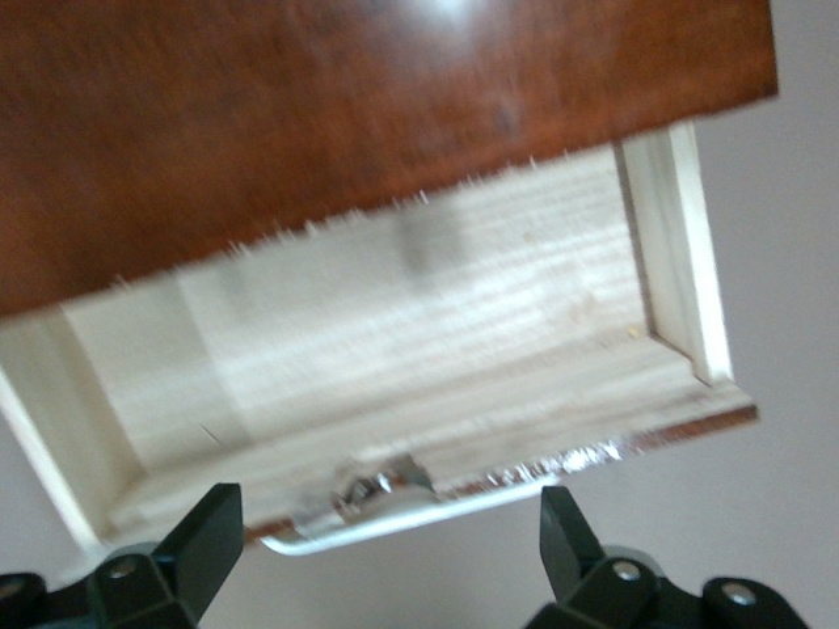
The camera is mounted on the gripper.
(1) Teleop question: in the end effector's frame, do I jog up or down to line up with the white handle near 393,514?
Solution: Down
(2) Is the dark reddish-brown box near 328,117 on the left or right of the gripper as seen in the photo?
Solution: Left
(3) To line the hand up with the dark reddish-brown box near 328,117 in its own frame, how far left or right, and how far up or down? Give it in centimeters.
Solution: Left by 2cm, up by 13cm
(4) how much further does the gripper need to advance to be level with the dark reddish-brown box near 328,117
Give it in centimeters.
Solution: 1cm
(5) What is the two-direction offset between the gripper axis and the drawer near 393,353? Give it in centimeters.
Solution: Left by 1cm, up by 3cm
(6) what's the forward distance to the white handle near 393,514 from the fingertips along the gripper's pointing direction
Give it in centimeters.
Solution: 6cm
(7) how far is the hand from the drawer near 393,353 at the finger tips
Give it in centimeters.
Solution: 12cm
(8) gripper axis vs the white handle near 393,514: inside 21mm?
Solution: No
